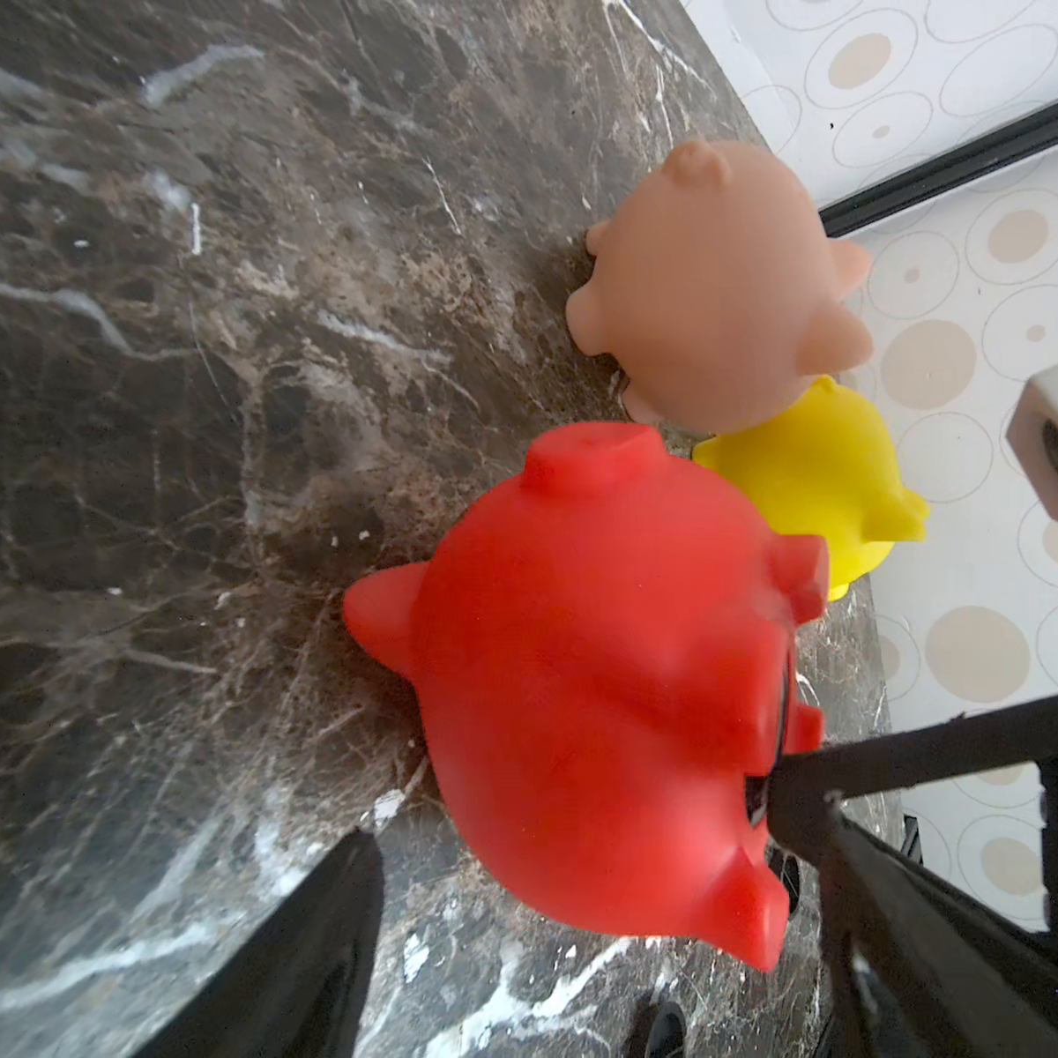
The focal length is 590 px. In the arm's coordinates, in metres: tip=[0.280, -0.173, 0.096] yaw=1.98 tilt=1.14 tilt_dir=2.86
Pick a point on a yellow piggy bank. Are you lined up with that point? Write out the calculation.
Yellow piggy bank: pixel (814, 468)
Where the gripper would land if it went straight down: (305, 820)
Error right in the image ≈ 0.209 m
Error up in the image ≈ 0.140 m
Image right, in the arm's axes = (cos(yaw), sin(yaw)) = (cos(1.98), sin(1.98)) = (-0.398, 0.917)
Image up, in the arm's axes = (-sin(yaw), cos(yaw)) = (-0.917, -0.398)
Move = error right × image right + error up × image up = 0.209 × (-0.398, 0.917) + 0.140 × (-0.917, -0.398) = (-0.212, 0.136) m
Goal = tip + move = (0.280, -0.173) + (-0.212, 0.136) = (0.068, -0.037) m
Length of the move = √((-0.212)² + 0.136²) = 0.252 m
Lined up (within 0.02 m)? 0.252 ≥ 0.02, so no
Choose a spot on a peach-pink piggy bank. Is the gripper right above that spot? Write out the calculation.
Peach-pink piggy bank: pixel (720, 284)
Where the gripper would land if it went straight down: (305, 820)
Error right in the image ≈ 0.097 m
Error up in the image ≈ 0.174 m
Image right, in the arm's axes = (cos(yaw), sin(yaw)) = (cos(1.98), sin(1.98)) = (-0.398, 0.917)
Image up, in the arm's axes = (-sin(yaw), cos(yaw)) = (-0.917, -0.398)
Move = error right × image right + error up × image up = 0.097 × (-0.398, 0.917) + 0.174 × (-0.917, -0.398) = (-0.198, 0.020) m
Goal = tip + move = (0.280, -0.173) + (-0.198, 0.020) = (0.082, -0.153) m
Length of the move = √((-0.198)² + 0.020²) = 0.199 m
Lined up (within 0.02 m)? 0.199 ≥ 0.02, so no
